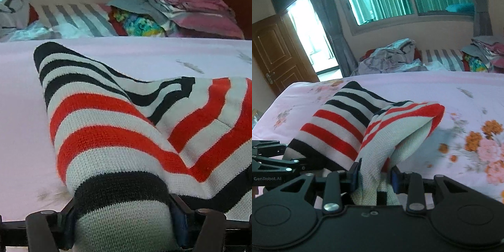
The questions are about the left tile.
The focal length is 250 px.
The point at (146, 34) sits one hundred twenty-one centimetres from the camera.
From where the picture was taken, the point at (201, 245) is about seven centimetres away.
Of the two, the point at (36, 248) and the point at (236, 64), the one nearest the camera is the point at (36, 248).
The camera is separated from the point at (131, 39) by fifty-nine centimetres.
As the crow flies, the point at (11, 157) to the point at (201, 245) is twenty-six centimetres.
